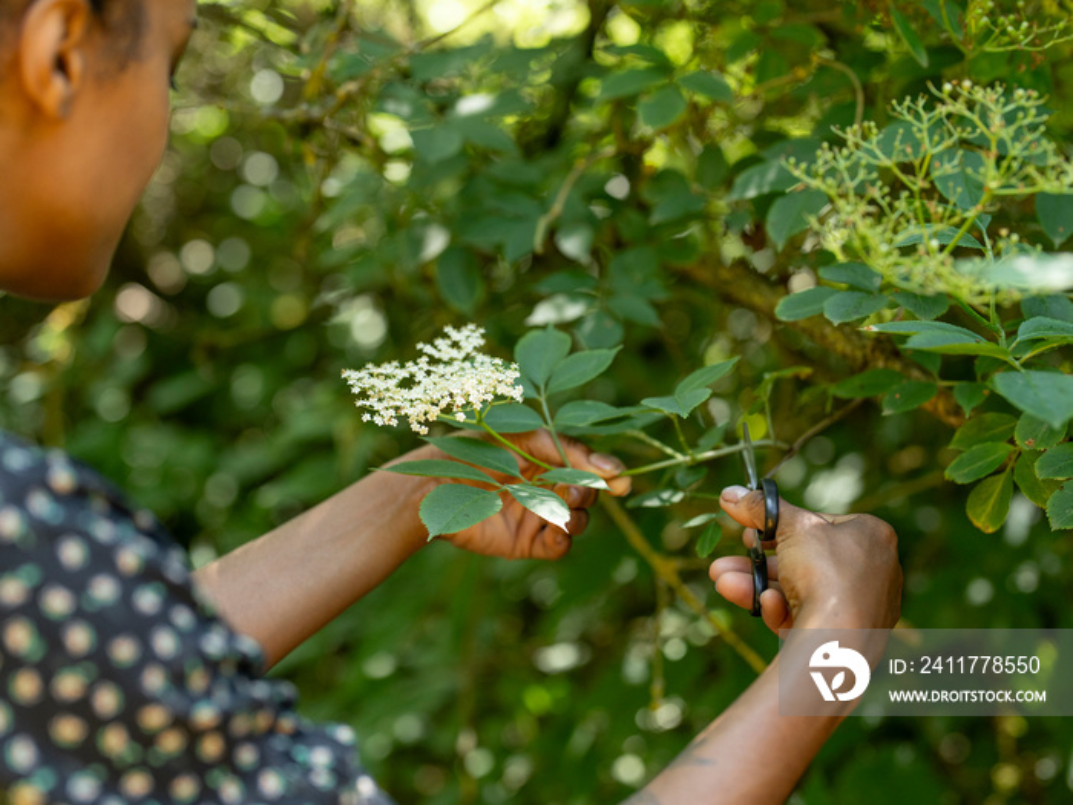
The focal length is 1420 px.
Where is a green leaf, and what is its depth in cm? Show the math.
Position in the image: (922, 328)
Opposite edges: (862, 327), (983, 338)
Apparent size = sqrt((983 - 862)^2 + (338 - 327)^2) = 121 px
Physical size ≈ 5.8 cm
Distance from the camera = focal length * physical size / apparent size = 1420 * 5.8 / 121 = 68.1 cm
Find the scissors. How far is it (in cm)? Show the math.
Position in the image: (767, 522)
Opposite edges: (747, 425), (759, 615)
Apparent size = sqrt((759 - 747)^2 + (615 - 425)^2) = 190 px
Physical size ≈ 10.1 cm
Distance from the camera = focal length * physical size / apparent size = 1420 * 10.1 / 190 = 75.5 cm
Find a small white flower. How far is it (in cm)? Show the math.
Position in the image: (434, 382)
Opposite edges: (357, 397), (515, 365)
Apparent size = sqrt((515 - 357)^2 + (397 - 365)^2) = 161 px
Physical size ≈ 8.7 cm
Distance from the camera = focal length * physical size / apparent size = 1420 * 8.7 / 161 = 76.7 cm
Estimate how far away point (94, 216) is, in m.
0.720
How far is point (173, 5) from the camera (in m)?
0.728
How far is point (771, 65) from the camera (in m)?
1.016
